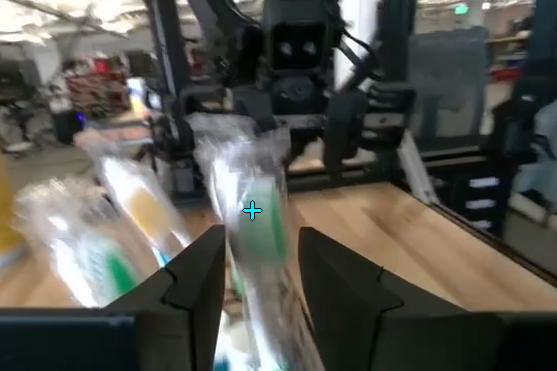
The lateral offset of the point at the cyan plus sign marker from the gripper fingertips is 0.004 meters left.
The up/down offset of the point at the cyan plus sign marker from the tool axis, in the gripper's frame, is 0.008 meters up.
